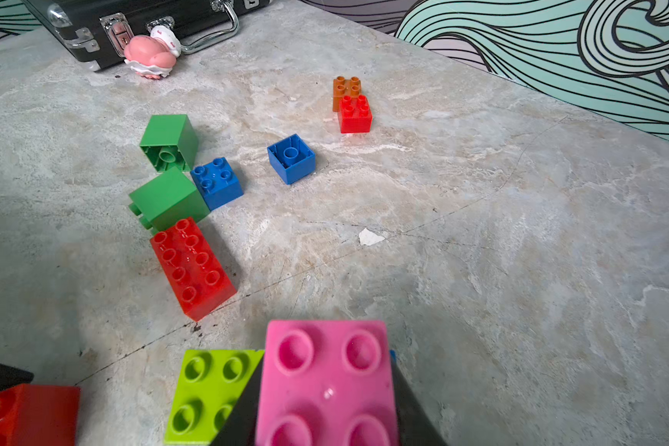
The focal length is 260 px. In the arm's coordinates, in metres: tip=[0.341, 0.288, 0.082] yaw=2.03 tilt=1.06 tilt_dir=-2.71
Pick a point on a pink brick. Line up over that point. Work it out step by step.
Pink brick: pixel (327, 380)
Spot straight below the gripper: (322, 360)
Offset right in the image: about 0.000 m
Offset up in the image: about -0.008 m
Image right, in the arm's axes = (cos(yaw), sin(yaw)) = (cos(2.03), sin(2.03)) = (-0.443, 0.896)
Image up, in the arm's axes = (-sin(yaw), cos(yaw)) = (-0.896, -0.443)
Move = offset right * image right + offset up * image up = 0.000 * (-0.443, 0.896) + (-0.008) * (-0.896, -0.443) = (0.007, 0.004) m
Goal = tip + move = (0.341, 0.288) + (0.007, 0.004) = (0.348, 0.292) m
Length of the move = sqrt(0.007^2 + 0.004^2) = 0.008 m
Lined up already (within 0.02 m)? 0.008 < 0.02, so yes
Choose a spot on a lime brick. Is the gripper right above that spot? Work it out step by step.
Lime brick: pixel (206, 392)
Spot straight below the gripper: (322, 360)
Offset right in the image: about -0.047 m
Offset up in the image: about -0.009 m
Image right, in the arm's axes = (cos(yaw), sin(yaw)) = (cos(2.03), sin(2.03)) = (-0.443, 0.896)
Image up, in the arm's axes = (-sin(yaw), cos(yaw)) = (-0.896, -0.443)
Move = offset right * image right + offset up * image up = -0.047 * (-0.443, 0.896) + (-0.009) * (-0.896, -0.443) = (0.029, -0.038) m
Goal = tip + move = (0.341, 0.288) + (0.029, -0.038) = (0.370, 0.250) m
Length of the move = sqrt(0.029^2 + (-0.038)^2) = 0.048 m
Lined up (within 0.02 m)? 0.048 >= 0.02, so no
